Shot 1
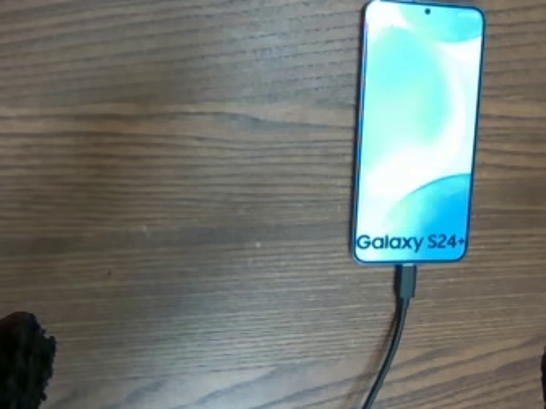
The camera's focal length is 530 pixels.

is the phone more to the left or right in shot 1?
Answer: Right
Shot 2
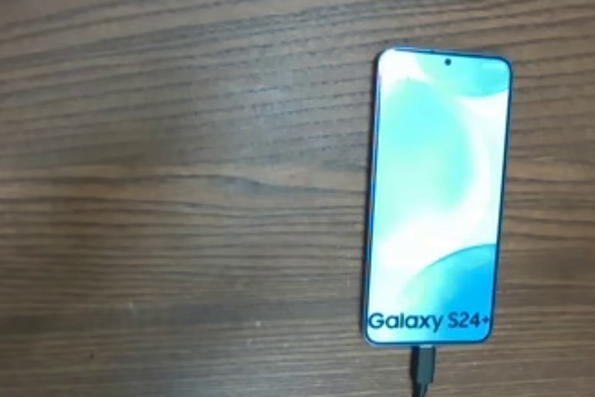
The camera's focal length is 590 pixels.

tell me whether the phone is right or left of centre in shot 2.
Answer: Right
